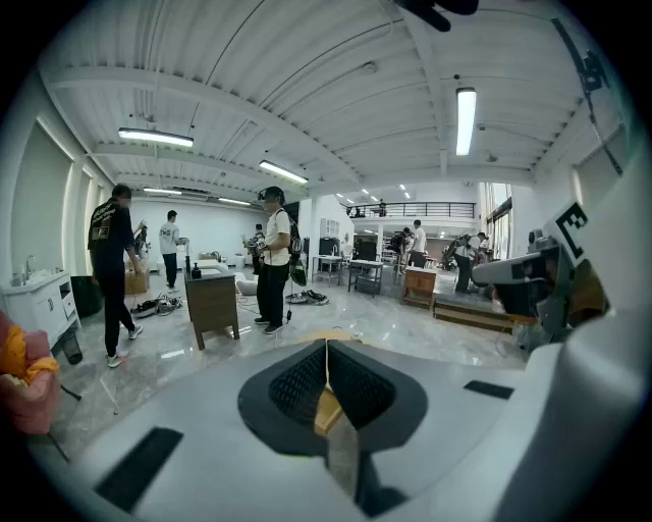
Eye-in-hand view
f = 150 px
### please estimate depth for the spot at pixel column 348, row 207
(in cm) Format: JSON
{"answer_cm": 697.4}

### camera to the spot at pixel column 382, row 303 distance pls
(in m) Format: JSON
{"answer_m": 3.134}

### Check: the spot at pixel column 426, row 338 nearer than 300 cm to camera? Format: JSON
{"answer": true}

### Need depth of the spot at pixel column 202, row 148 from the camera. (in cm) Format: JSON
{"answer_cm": 210.1}

